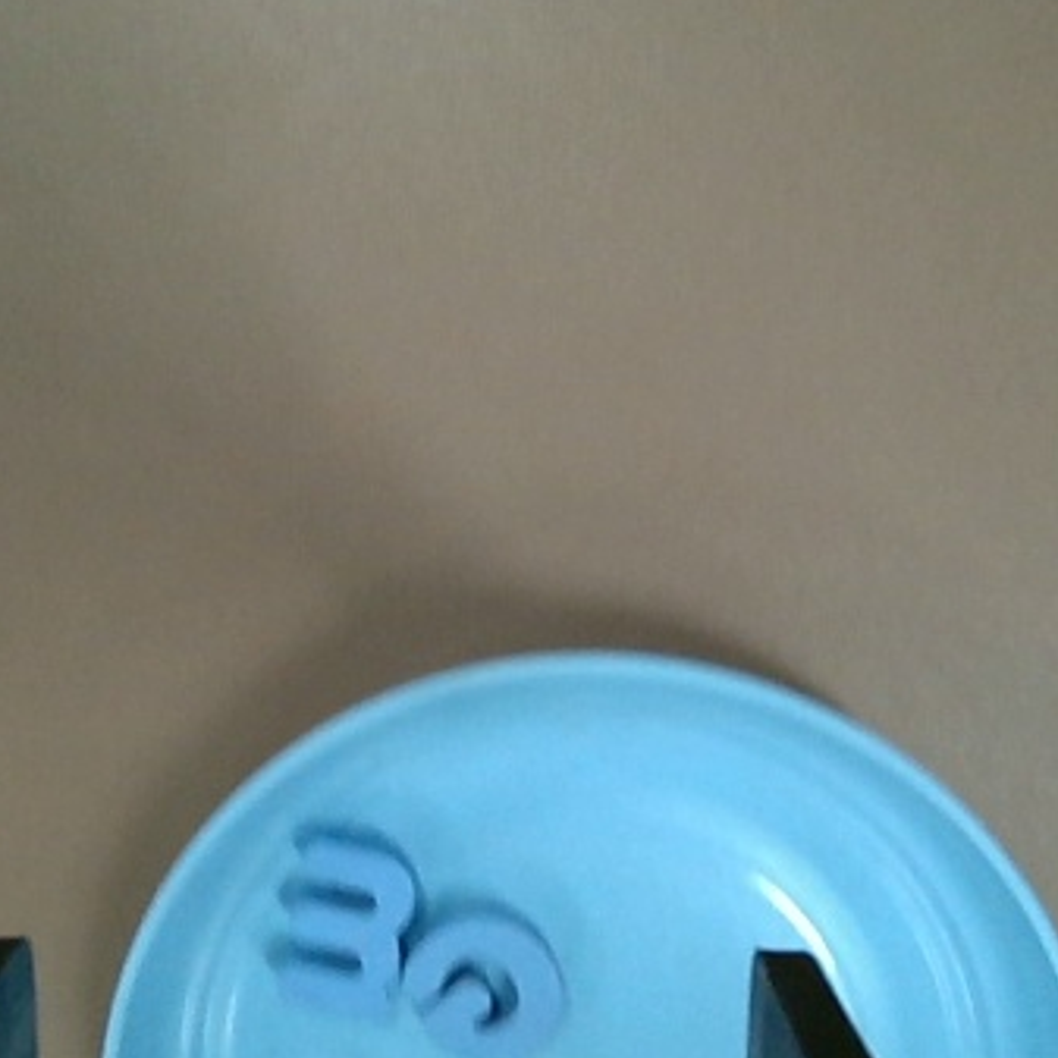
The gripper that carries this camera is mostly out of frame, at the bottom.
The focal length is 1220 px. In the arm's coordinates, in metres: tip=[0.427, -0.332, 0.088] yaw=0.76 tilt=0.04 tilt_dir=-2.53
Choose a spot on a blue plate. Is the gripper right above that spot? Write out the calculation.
Blue plate: at (965, 880)
Going straight down, the gripper lands at: (439, 814)
Offset right in the picture ≈ 0.102 m
Offset up in the picture ≈ -0.010 m
Picture right, in the arm's axes = (cos(yaw), sin(yaw)) = (cos(0.76), sin(0.76)) = (0.725, 0.689)
Picture up, in the arm's axes = (-sin(yaw), cos(yaw)) = (-0.689, 0.725)
Move = offset right × picture right + offset up × picture up = 0.102 × (0.725, 0.689) + (-0.010) × (-0.689, 0.725) = (0.081, 0.063) m
New position = tip + move = (0.427, -0.332) + (0.081, 0.063) = (0.508, -0.269) m
Distance to move = √(0.081² + 0.063²) = 0.103 m
Lined up (within 0.02 m)? 0.103 ≥ 0.02, so no
